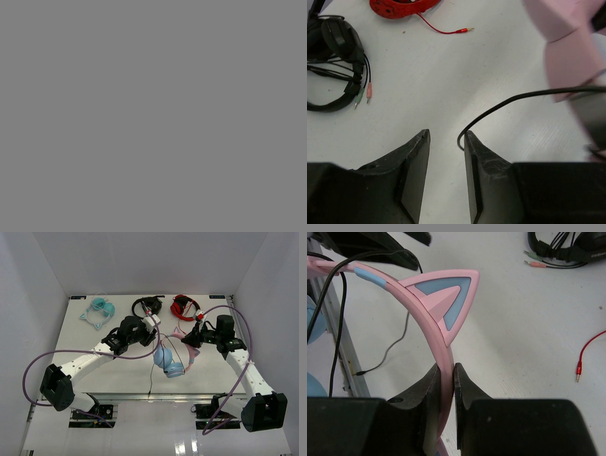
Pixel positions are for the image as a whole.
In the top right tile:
Input: my fingertips and the red plug at (466, 30), less than 6 in apart?
Output: nope
Input: is the gripper right of the headband at (568, 42)
Output: nope
